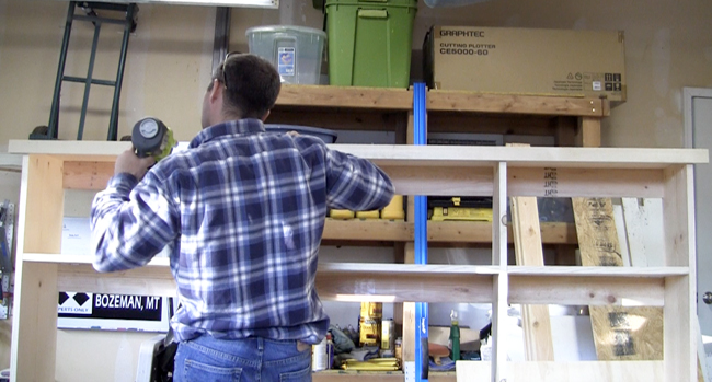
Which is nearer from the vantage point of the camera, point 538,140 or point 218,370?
point 218,370

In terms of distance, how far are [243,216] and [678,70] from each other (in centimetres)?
302

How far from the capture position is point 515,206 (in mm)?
2803

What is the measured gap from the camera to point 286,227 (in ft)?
4.12

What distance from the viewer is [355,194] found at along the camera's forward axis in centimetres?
141

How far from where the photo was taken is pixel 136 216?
1.19 m

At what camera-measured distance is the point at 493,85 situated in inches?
114

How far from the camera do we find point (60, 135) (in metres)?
3.20

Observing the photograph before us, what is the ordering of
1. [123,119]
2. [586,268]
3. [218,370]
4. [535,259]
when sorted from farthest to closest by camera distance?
[123,119] → [535,259] → [586,268] → [218,370]

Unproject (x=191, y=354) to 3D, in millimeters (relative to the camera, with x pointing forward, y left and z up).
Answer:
(1254, 336, -333)

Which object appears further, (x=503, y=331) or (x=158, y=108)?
(x=158, y=108)

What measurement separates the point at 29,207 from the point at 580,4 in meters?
2.90

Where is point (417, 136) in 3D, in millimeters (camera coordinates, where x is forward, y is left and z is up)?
(2783, -280, 248)

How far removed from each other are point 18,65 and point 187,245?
2.62m

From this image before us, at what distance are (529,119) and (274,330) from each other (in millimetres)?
2345

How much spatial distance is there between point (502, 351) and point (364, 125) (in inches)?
67.7

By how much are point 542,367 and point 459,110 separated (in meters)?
1.28

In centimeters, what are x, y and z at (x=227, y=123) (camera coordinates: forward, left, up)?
(131, 27, 14)

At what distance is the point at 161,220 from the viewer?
1.20 meters

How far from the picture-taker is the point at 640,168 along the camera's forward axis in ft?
5.98

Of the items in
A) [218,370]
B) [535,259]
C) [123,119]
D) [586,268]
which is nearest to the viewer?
[218,370]

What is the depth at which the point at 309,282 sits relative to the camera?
1.31 meters

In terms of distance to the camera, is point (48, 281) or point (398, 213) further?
point (398, 213)
